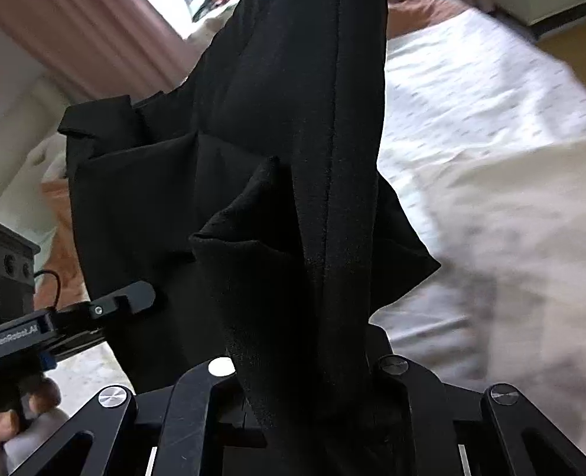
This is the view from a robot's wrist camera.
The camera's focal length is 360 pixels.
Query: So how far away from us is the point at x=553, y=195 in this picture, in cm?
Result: Approx. 29.4cm.
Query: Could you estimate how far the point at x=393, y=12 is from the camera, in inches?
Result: Approx. 28.2in.
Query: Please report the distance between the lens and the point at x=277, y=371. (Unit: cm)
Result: Approx. 7.4cm.
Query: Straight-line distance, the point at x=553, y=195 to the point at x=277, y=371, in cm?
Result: Approx. 35.1cm.
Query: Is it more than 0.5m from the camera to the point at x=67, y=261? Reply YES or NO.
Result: YES.
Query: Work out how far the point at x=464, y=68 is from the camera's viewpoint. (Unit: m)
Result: Approx. 0.531m.
